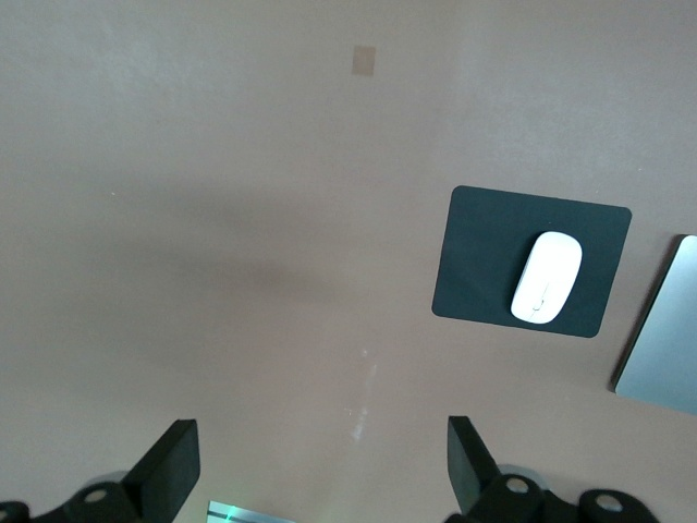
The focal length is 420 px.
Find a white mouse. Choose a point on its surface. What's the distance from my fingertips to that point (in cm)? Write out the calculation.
Where the fingertips would meet: at (325, 425), depth ≈ 16.4 cm
White mouse: at (550, 271), depth ≈ 48.2 cm
Ahead = object depth - fingertip depth = 48.2 - 16.4 = 31.8 cm
Right of the fingertips ≈ 23.8 cm
Down from the fingertips ≈ -5.6 cm
Straight-line distance = √(ahead² + right² + down²) = √(31.8² + 23.8² + (-5.6)²) = 40.1 cm
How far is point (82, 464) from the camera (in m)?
0.639
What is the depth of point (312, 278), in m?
0.532
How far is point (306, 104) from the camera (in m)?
0.481
